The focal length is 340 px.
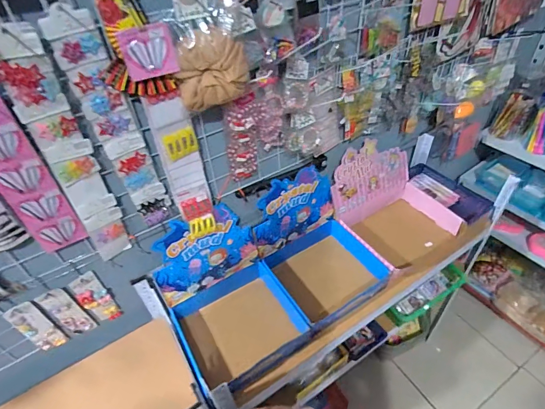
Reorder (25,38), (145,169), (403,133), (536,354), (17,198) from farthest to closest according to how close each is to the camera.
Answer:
1. (536,354)
2. (403,133)
3. (145,169)
4. (17,198)
5. (25,38)

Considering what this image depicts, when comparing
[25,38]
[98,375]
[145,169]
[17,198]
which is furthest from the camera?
[98,375]

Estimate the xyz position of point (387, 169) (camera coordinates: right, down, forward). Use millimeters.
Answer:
(328, -101, 970)

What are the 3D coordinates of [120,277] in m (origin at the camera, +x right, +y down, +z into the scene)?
(-0.330, 0.158, 0.734)

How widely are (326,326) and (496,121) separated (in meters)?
0.983

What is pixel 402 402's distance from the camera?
125.8 cm

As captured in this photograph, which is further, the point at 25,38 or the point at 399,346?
the point at 399,346

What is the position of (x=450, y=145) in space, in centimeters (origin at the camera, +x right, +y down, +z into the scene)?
(60.7, -20.3, 115.9)

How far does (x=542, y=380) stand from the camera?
4.164ft

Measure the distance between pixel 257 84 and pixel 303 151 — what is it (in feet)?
0.590

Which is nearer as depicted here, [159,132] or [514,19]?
[159,132]

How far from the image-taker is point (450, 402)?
130.6 cm

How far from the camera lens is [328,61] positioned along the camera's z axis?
689mm

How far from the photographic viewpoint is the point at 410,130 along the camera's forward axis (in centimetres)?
98.0

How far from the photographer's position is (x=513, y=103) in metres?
1.147

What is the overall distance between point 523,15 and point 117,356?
134.0cm

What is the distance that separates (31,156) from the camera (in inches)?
19.76

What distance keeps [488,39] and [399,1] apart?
0.383 m

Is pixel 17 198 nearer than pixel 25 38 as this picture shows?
No

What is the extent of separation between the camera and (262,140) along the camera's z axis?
723 millimetres

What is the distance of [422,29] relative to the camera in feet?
2.573

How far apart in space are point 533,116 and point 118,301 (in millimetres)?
1371

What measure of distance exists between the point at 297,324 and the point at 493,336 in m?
1.051
